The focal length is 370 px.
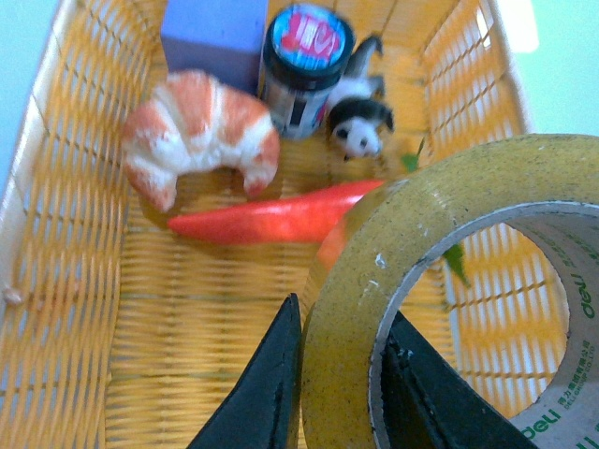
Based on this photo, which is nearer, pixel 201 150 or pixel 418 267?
pixel 418 267

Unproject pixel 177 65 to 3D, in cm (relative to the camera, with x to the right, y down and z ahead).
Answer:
(-8.0, -10.7, 24.3)

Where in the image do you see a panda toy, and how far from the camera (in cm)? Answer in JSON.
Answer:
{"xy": [360, 123], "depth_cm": 25.3}

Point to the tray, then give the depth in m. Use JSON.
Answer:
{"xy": [65, 327], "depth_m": 0.201}

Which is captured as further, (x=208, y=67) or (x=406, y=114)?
(x=406, y=114)

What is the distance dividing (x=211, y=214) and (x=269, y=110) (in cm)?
7.8

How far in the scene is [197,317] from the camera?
23.8cm

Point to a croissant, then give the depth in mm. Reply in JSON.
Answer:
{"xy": [201, 131], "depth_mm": 220}

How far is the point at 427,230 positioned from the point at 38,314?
0.651 ft

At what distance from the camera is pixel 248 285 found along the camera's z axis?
24.9cm

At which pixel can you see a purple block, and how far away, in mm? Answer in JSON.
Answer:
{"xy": [211, 32], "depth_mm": 230}

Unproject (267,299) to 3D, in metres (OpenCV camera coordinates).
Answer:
(-0.021, 0.047, 0.247)

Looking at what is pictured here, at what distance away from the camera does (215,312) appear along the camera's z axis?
24.1 centimetres

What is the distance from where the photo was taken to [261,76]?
9.57 inches

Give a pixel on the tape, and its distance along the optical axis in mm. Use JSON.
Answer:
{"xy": [346, 282], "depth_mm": 79}

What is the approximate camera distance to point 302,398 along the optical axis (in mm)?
78

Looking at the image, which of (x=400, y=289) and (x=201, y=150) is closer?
(x=400, y=289)

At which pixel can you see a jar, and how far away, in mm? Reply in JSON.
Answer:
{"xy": [301, 56], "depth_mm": 214}

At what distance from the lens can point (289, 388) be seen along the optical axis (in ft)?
0.227

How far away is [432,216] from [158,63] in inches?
11.28

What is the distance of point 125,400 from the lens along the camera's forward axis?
21.7 cm

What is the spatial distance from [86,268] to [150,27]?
0.193 metres

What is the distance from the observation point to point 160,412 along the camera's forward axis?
218 millimetres
